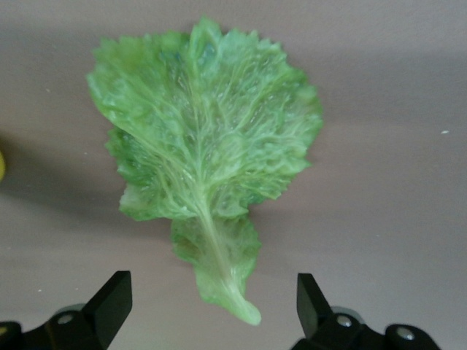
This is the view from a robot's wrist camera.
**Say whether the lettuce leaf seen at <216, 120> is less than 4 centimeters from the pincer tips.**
nope

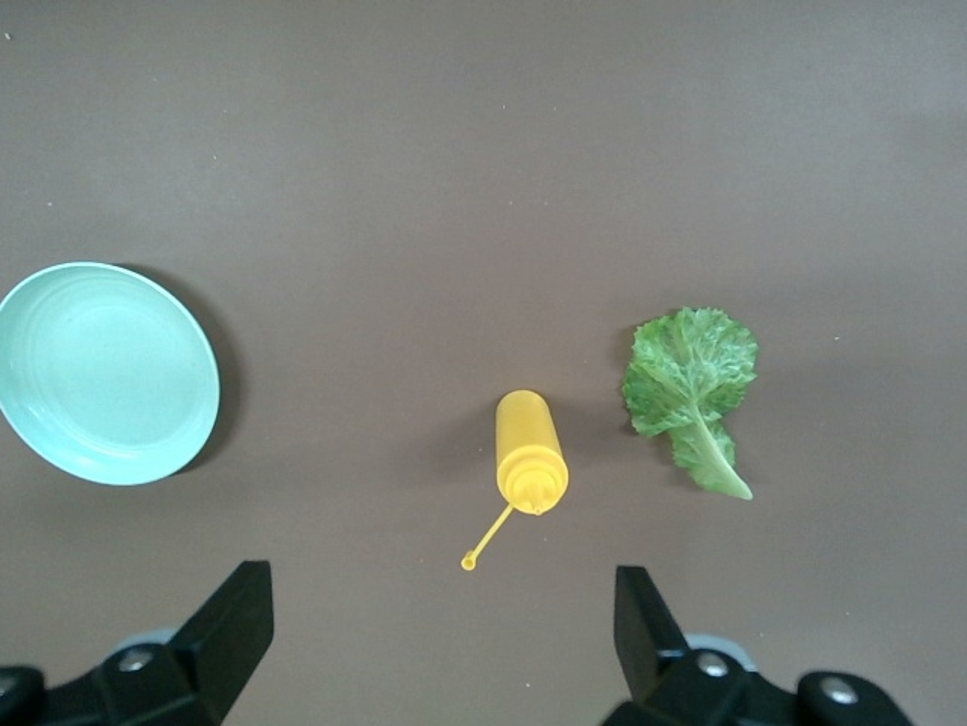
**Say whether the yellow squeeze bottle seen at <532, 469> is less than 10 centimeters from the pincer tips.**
nope

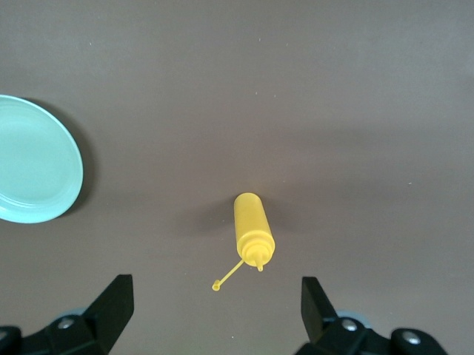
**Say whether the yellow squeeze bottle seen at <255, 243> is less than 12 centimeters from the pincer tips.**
nope

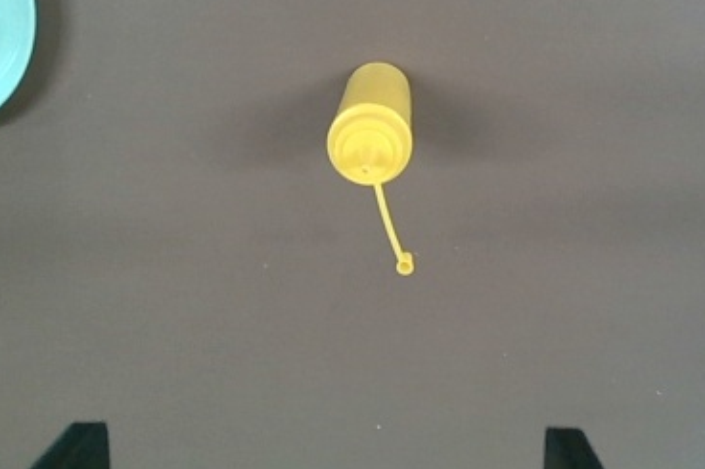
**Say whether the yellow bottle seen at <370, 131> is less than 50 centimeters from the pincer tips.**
yep

